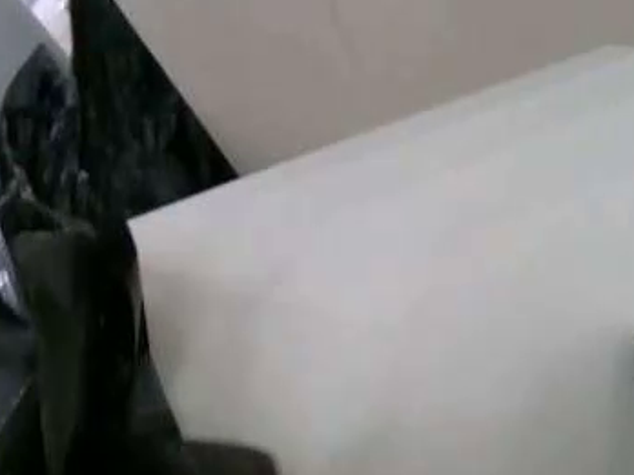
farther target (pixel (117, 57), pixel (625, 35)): pixel (117, 57)
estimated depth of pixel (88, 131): 91.2 cm
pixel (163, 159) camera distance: 94.8 cm
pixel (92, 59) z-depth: 91.8 cm
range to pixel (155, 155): 94.4 cm
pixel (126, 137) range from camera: 93.1 cm
